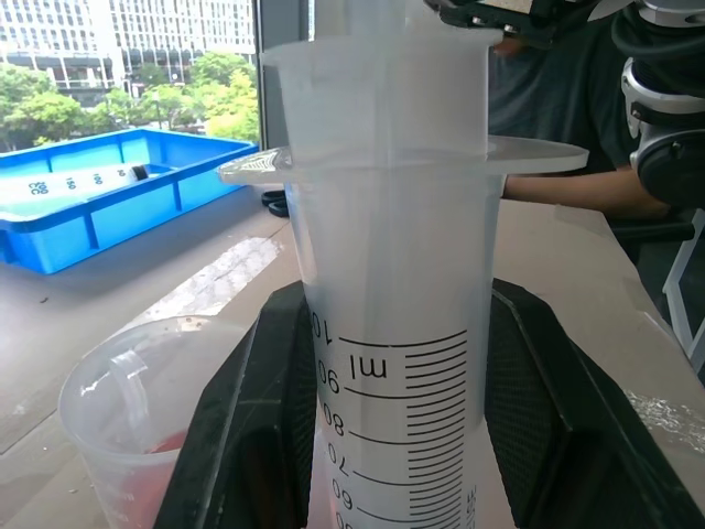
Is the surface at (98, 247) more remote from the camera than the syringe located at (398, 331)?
yes
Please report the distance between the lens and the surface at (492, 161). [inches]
approximately 2.7 inches
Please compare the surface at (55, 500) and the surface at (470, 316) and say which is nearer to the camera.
the surface at (470, 316)
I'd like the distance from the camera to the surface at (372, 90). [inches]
approximately 2.5 inches
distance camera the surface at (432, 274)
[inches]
approximately 2.7 inches
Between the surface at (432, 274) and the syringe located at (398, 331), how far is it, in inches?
approximately 0.4 inches
